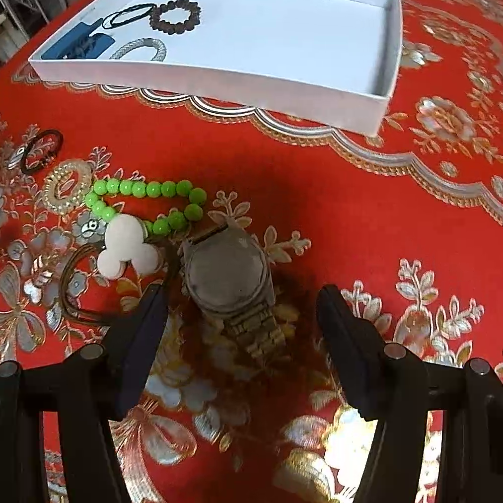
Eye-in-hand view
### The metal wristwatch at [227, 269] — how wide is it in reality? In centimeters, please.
3.1 cm

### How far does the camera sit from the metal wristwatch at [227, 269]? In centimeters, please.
12.1 cm

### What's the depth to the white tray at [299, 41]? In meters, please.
0.221 m

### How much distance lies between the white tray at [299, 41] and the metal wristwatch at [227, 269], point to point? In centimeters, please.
20.1 cm

